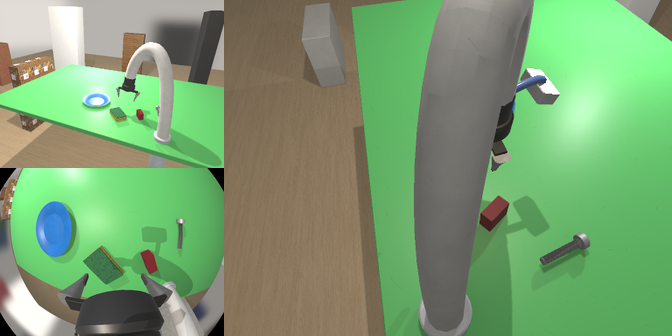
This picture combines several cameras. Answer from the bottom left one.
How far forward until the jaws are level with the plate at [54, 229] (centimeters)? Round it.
13 cm.
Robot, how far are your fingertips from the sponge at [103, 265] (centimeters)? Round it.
10 cm.
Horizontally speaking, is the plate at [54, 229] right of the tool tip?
No.
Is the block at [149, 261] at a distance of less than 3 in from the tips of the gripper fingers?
No.
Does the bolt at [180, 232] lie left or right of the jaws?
Right.
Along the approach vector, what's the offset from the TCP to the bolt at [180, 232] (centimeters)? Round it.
7 cm.
